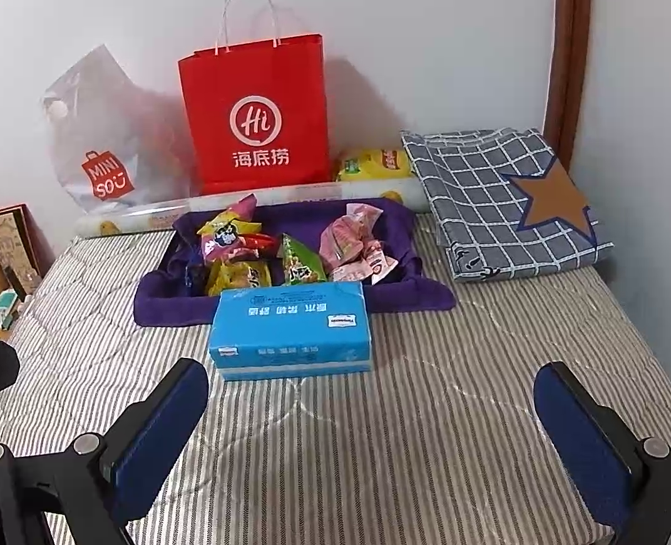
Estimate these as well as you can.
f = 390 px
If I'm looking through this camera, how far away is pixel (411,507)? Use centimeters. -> 27.4 cm
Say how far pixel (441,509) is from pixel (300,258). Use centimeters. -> 31.2 cm
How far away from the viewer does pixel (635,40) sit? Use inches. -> 15.4 in
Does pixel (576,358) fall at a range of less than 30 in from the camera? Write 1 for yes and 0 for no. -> 1
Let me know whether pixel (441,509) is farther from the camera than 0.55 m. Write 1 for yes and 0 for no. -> 0
